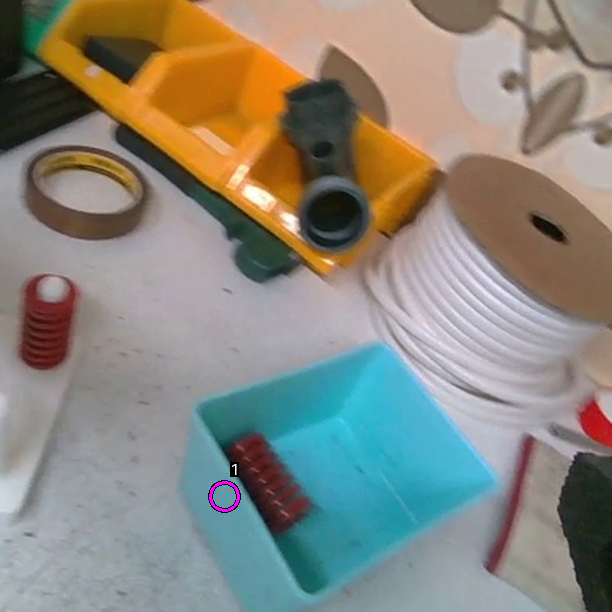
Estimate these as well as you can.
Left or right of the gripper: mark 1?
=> left
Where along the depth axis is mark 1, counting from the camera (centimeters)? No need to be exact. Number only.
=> 29
